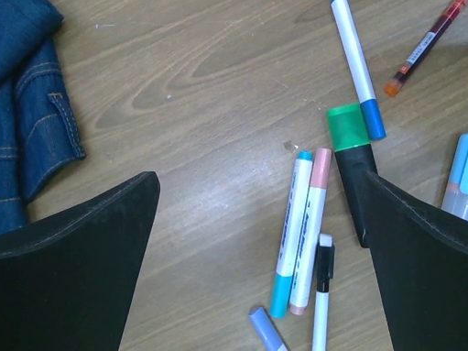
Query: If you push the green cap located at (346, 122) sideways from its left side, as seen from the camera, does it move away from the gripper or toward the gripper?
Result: away from the gripper
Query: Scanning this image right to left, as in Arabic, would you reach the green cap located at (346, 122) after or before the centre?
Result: before
